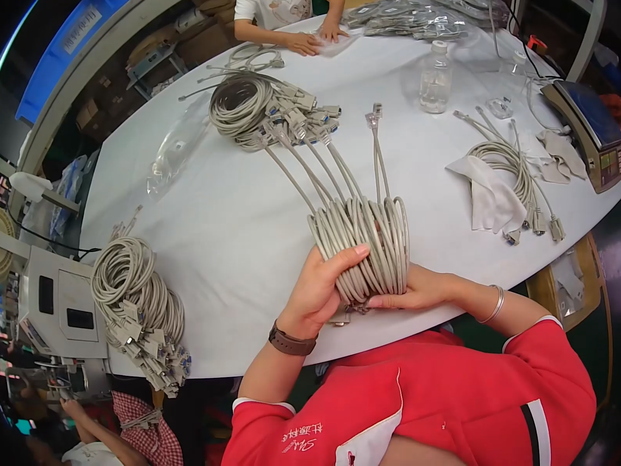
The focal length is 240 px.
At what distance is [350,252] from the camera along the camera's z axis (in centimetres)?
25.4

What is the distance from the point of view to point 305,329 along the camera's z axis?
0.27 meters

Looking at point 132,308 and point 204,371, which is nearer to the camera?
point 132,308

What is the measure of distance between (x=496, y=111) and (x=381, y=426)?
0.65 m

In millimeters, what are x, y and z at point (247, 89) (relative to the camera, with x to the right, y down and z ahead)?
(-170, -372, 530)

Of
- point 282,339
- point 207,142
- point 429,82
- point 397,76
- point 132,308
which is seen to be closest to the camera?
point 282,339

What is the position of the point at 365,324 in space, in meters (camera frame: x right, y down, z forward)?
(0.087, 0.146, 0.356)

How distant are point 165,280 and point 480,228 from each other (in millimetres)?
676

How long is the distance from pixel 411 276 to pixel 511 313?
0.18 metres

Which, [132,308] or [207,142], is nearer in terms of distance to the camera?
[132,308]

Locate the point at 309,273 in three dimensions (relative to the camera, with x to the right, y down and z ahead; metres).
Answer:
(-0.001, 0.044, 0.260)

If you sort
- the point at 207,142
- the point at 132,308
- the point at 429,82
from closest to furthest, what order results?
the point at 132,308, the point at 429,82, the point at 207,142

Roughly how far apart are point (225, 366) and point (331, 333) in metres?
0.22

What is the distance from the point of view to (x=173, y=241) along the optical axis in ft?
1.74

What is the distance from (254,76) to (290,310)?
0.49 m

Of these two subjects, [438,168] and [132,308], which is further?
[438,168]

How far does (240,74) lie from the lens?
0.45 metres

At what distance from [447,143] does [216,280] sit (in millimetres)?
553

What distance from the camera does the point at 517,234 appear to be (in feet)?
1.02

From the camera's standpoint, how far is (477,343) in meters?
0.70

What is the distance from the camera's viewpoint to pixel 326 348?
1.191 feet

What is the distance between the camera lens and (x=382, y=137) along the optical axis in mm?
437

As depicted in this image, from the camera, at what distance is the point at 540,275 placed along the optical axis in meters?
0.66
